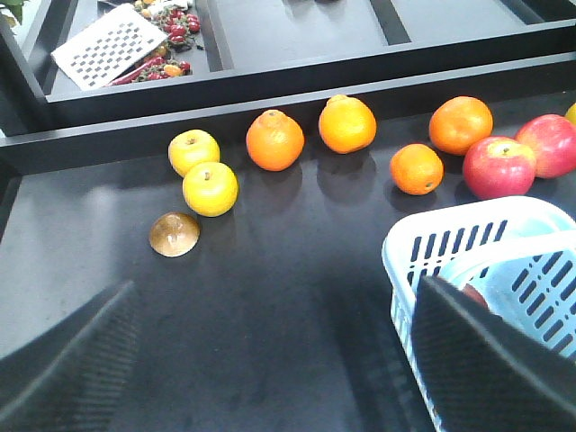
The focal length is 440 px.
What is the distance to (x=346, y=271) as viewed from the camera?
59.9cm

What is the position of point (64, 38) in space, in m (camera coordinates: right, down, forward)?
(-0.502, -0.376, 1.051)

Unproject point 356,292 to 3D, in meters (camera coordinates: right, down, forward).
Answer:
(0.102, 0.123, 0.577)

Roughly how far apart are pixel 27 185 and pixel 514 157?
2.454 ft

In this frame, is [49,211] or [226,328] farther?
[49,211]

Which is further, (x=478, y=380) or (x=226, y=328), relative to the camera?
(x=226, y=328)

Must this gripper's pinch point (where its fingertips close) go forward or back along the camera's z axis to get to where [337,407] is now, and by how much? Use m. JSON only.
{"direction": "forward", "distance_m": 0.366}

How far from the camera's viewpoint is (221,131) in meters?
0.764

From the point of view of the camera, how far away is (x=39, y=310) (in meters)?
0.586

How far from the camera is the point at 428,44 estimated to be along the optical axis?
832 mm

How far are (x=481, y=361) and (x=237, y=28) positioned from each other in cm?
107.0

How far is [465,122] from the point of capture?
0.673m

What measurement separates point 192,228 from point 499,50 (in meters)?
0.677

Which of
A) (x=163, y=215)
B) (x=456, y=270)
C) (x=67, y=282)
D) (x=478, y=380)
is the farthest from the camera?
(x=163, y=215)

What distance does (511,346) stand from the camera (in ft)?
0.269

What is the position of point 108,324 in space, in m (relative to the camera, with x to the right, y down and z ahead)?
(-0.036, 0.027, 0.094)

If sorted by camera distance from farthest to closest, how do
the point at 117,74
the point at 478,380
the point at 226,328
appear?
the point at 117,74
the point at 226,328
the point at 478,380

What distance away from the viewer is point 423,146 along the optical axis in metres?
0.658

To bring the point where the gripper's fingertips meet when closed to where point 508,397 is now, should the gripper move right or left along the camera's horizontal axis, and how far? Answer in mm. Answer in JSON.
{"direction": "right", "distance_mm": 35}

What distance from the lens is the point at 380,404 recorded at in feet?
1.595

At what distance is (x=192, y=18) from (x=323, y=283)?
0.764 meters

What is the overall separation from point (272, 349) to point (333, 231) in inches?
7.63

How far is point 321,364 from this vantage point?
1.700 ft

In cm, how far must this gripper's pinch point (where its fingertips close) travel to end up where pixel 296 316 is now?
45.5

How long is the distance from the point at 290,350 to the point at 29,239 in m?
0.425

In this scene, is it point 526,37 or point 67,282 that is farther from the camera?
point 526,37

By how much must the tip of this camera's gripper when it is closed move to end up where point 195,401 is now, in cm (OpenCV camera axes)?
(-9.2, 19.7, 37.8)
